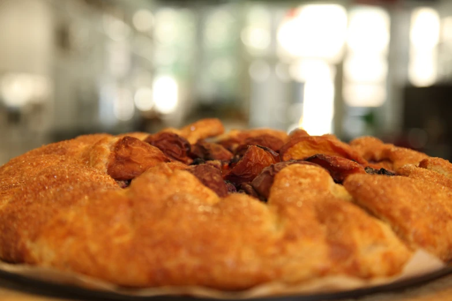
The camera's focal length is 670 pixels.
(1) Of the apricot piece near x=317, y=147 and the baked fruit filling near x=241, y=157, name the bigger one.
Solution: I think the baked fruit filling.
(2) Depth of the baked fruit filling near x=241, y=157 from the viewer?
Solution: Maybe 355mm.
